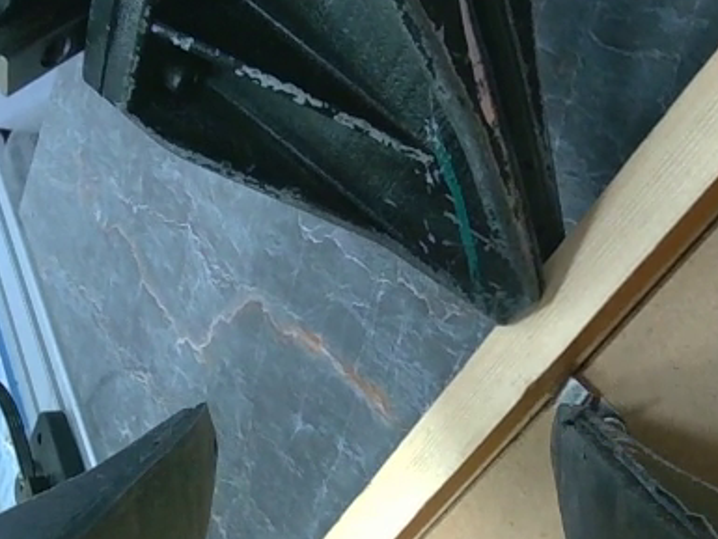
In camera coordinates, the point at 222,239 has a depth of 279 mm.
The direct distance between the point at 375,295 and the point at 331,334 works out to 23 mm.
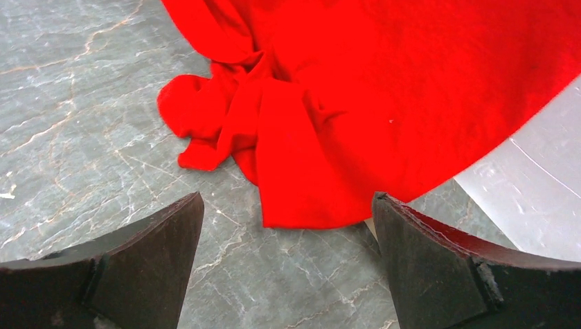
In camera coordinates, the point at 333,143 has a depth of 231 mm.
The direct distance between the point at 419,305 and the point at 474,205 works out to 214 mm.
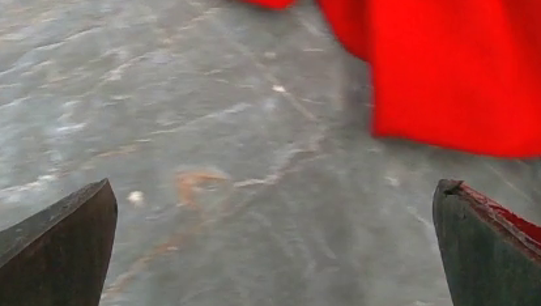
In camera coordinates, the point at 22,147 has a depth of 207 mm.
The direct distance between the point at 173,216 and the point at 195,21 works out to 85 mm.
